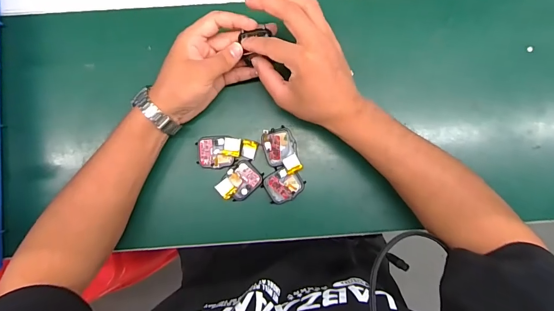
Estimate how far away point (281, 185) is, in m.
0.418
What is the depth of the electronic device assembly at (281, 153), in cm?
41.9
